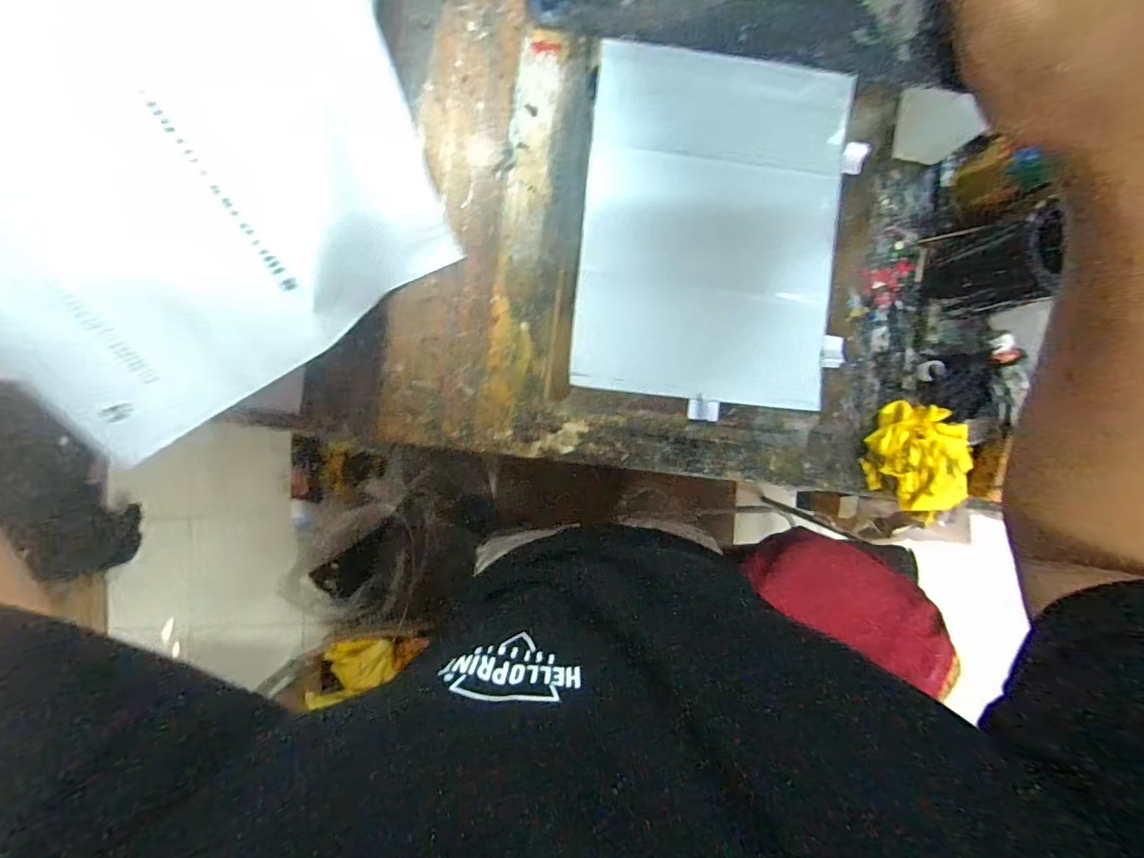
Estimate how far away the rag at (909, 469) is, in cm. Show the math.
Opposite edges: (918, 404), (918, 522)
Real span ≈ 15.5 cm
Span in the image = 522 − 404 = 118 px
Focal length ≈ 510 px
Distance = focal length × real span ÷ span in the image = 510 × 15.5 ÷ 118 = 67.0 cm
